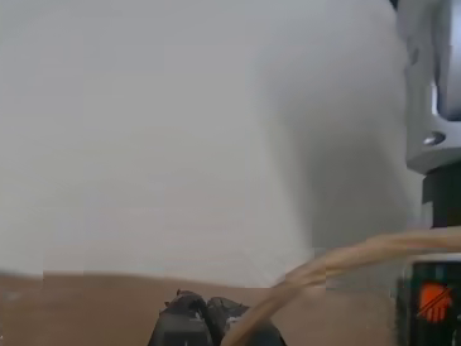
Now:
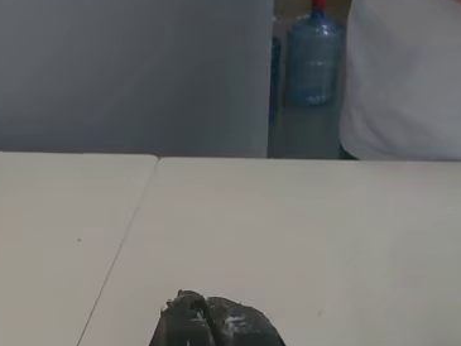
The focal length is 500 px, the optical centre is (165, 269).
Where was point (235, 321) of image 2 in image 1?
on the gripper
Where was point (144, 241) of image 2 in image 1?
out of view
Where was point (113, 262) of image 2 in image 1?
out of view
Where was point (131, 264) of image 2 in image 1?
out of view
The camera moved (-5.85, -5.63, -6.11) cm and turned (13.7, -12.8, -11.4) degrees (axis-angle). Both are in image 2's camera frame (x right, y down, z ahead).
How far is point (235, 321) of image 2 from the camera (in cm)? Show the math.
Same point in image 1: it moves with the camera, so can't triangulate
Depth by eye ≈ 7.9 cm
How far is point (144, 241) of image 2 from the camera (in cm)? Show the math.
Same point in image 1: out of view, so can't triangulate
Depth by eye ≈ 49.8 cm
